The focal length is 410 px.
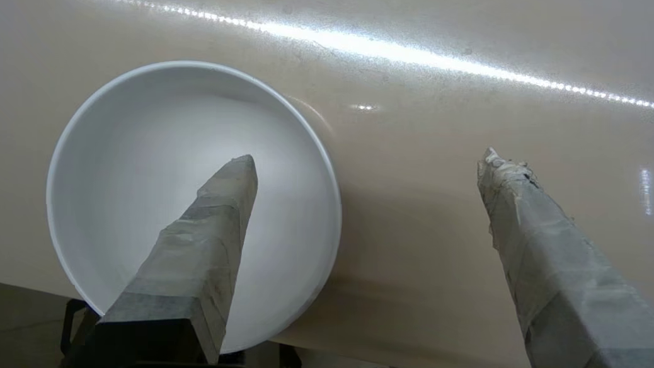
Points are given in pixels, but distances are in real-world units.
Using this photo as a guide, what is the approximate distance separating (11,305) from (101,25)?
1.370m

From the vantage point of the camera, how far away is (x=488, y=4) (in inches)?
7.52

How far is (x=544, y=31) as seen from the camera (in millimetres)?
191

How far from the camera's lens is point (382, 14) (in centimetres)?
19.4

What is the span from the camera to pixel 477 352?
216mm

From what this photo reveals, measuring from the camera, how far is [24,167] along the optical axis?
0.212 m

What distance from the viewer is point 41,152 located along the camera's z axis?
0.693 feet

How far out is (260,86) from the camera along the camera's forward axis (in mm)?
147

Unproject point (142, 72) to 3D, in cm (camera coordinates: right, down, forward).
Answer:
(-6.7, -4.1, 15.0)

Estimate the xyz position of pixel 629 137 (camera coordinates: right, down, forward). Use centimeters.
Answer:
(15.1, -2.3, 19.6)

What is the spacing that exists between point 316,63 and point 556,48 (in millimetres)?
117

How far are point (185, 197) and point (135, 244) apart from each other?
0.104 ft

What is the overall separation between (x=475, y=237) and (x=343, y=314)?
81mm

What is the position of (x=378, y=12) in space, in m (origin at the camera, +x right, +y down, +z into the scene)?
(0.025, -0.082, 0.194)

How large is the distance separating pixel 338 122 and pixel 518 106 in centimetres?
8.9

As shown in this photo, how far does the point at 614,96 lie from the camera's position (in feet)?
0.636

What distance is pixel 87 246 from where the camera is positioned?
0.550ft

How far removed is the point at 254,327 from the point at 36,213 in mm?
138
